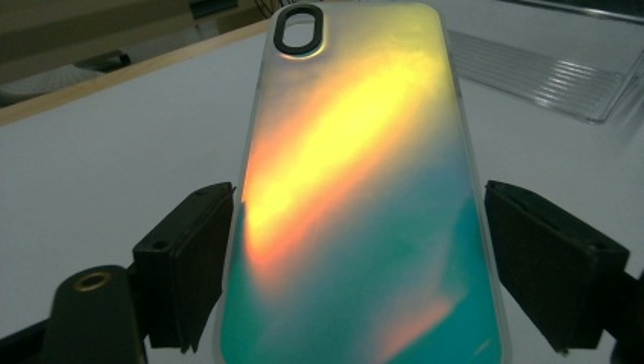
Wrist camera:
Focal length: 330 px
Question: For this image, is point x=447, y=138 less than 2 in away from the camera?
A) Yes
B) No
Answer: B

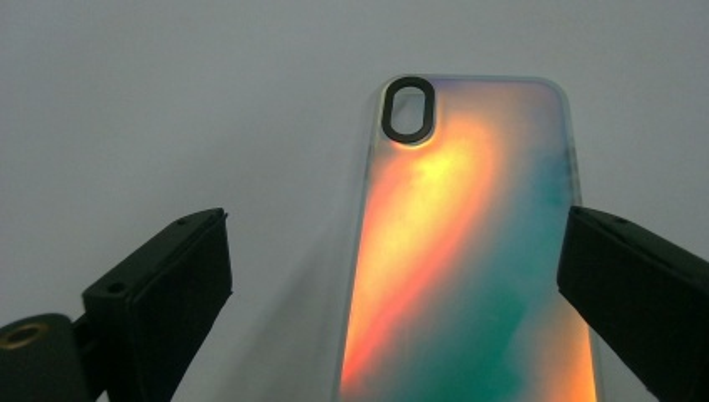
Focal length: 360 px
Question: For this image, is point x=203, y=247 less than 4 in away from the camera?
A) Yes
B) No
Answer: A

